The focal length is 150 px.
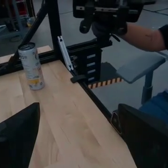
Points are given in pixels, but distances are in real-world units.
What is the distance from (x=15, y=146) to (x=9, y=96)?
1.622ft

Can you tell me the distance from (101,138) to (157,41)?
420mm

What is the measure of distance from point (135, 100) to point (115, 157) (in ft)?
4.51

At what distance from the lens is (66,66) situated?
64.5cm

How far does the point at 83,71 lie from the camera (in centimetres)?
78.3

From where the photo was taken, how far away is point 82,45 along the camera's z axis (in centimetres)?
75.0

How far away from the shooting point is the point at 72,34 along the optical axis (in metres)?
3.02

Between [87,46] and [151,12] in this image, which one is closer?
[87,46]

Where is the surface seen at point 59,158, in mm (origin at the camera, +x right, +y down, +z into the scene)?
(-57, 168, 336)

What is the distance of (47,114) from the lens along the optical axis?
438 mm

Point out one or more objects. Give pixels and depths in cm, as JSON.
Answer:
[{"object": "black controller", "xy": [105, 11], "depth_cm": 36.9}]

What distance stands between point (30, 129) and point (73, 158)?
0.960 ft

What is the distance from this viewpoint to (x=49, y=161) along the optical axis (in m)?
0.33

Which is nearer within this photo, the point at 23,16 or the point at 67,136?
the point at 67,136

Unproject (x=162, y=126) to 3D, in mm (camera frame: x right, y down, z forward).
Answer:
(37, 20, 75)

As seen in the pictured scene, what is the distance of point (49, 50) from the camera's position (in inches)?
29.52

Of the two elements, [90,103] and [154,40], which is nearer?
[90,103]

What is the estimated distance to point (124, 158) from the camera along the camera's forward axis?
1.109ft
